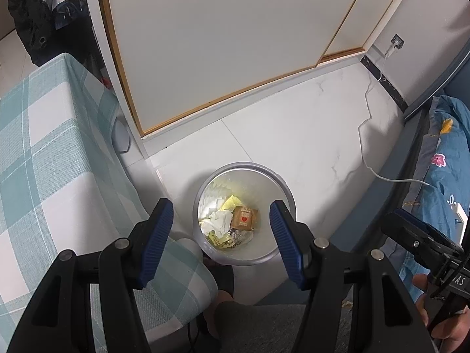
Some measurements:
The real-world distance between the round grey bin at pixel column 281, row 190 and the brown packet at pixel column 245, row 218 is approximately 6.8 inches.
The brown packet at pixel column 245, row 218 is approximately 2.7 inches in width.
Between the round grey bin at pixel column 281, row 190 and the brown packet at pixel column 245, row 218, the one closer to the camera is the round grey bin.
